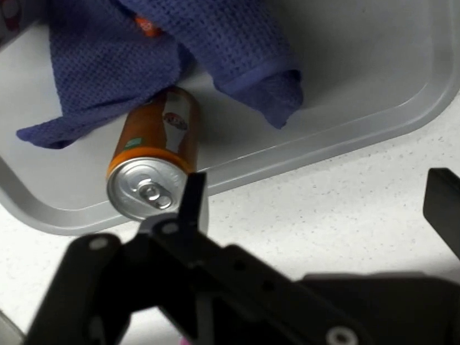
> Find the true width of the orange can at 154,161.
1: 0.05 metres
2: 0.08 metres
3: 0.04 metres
1: 0.05 metres
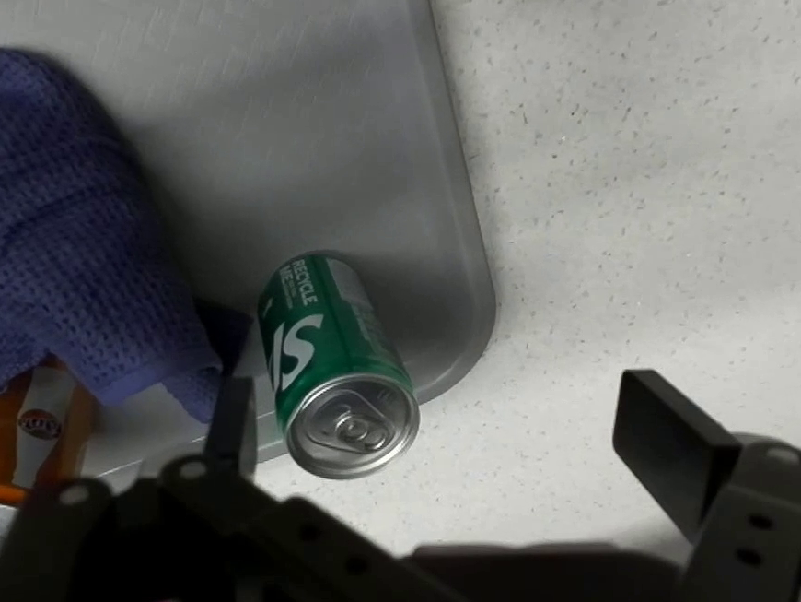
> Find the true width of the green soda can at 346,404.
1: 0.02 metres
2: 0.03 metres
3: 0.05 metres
3: 0.05 metres
